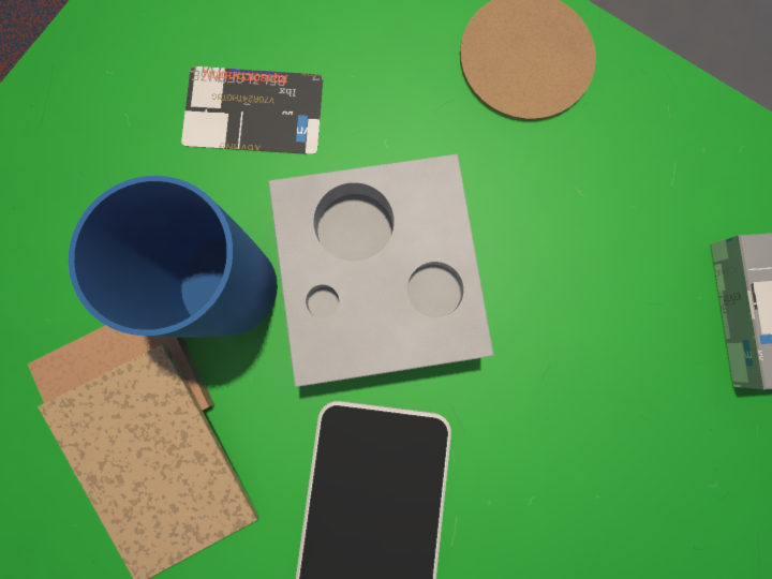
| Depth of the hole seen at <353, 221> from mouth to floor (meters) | 0.020 |
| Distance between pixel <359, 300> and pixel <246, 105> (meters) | 0.153 |
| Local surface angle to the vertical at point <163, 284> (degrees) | 3 |
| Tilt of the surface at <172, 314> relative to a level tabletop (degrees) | 88 |
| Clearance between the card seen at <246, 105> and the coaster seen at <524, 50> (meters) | 0.090 |
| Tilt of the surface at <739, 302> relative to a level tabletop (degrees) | 90 |
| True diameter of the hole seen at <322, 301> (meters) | 0.018 |
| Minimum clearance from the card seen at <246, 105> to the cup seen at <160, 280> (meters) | 0.058 |
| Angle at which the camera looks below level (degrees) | 83 |
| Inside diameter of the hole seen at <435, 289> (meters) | 0.031 |
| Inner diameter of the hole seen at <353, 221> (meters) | 0.045 |
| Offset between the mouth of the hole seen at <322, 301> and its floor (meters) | 0.010 |
